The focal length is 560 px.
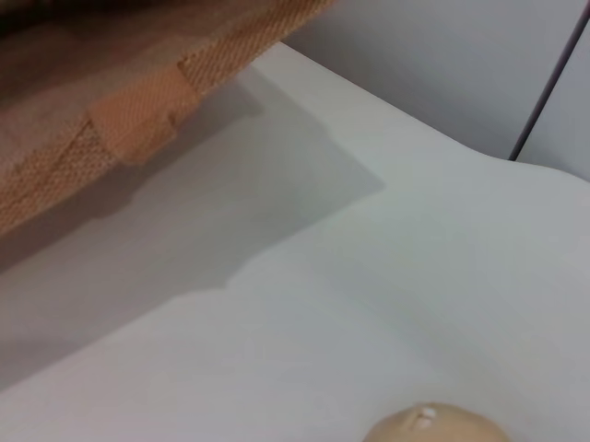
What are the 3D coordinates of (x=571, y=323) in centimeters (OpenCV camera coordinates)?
(12.1, 4.6, 25.4)

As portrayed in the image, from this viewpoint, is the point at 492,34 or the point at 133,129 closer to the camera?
the point at 133,129

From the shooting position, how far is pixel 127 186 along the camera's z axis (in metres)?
0.293

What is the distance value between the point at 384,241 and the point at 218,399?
0.366 ft

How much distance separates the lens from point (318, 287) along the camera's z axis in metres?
0.256

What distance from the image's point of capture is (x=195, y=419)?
212 mm

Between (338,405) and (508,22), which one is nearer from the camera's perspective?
(338,405)

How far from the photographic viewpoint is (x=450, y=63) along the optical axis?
339 millimetres

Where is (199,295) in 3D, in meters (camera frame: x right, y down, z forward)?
(-0.045, 0.033, 0.250)

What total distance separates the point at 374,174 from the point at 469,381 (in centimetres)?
12.6

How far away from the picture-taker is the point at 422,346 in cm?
24.0

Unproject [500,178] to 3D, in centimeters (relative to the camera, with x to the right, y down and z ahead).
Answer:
(11.1, -2.5, 31.3)

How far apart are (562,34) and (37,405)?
29.0 cm

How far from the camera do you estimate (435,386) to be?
0.228 metres

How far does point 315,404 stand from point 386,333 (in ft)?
0.149

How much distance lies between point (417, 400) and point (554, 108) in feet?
0.597

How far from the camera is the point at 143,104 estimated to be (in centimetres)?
23.2

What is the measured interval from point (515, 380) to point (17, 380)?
19.9cm

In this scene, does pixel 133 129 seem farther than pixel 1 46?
No

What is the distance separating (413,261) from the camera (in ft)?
0.886

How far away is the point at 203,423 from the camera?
21.2 centimetres
